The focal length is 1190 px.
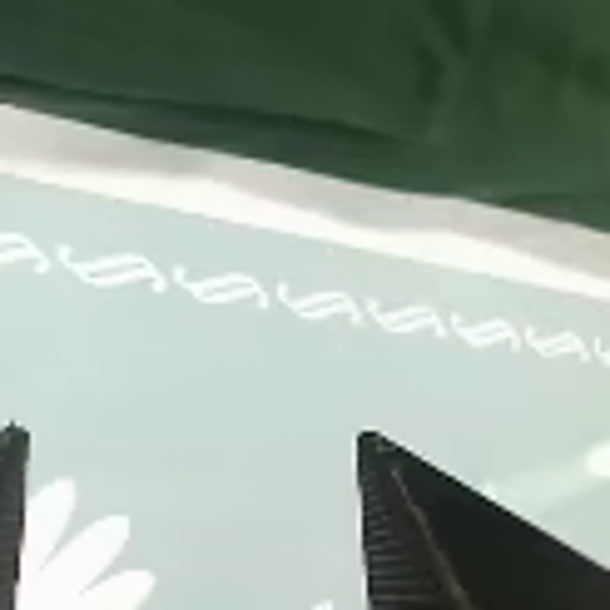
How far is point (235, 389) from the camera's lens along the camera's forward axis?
1.120 ft

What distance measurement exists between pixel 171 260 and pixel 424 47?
92 millimetres

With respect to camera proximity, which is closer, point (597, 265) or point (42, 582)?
point (42, 582)

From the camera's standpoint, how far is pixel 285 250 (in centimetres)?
34.4

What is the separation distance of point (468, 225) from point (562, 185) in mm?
31

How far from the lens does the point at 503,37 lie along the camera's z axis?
1.138 feet

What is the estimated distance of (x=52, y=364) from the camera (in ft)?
1.002

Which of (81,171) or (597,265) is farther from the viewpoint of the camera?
(597,265)

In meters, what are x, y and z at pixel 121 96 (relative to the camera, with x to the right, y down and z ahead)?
(-0.046, -0.053, 0.297)

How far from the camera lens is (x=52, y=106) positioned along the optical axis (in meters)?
0.290

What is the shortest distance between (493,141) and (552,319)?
3.38 inches

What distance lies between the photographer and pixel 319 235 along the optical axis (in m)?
0.350

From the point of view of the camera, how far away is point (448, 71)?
13.34 inches

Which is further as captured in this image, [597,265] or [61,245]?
[597,265]

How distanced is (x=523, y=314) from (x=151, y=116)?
6.31 inches

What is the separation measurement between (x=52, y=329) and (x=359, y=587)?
0.143m

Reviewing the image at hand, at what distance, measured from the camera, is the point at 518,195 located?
38.0cm

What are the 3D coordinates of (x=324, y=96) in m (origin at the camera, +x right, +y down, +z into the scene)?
(0.005, -0.056, 0.321)

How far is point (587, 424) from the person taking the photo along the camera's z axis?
43.5cm

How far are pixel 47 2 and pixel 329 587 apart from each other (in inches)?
7.93

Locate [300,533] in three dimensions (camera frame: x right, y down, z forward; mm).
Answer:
(-2, 70, 366)
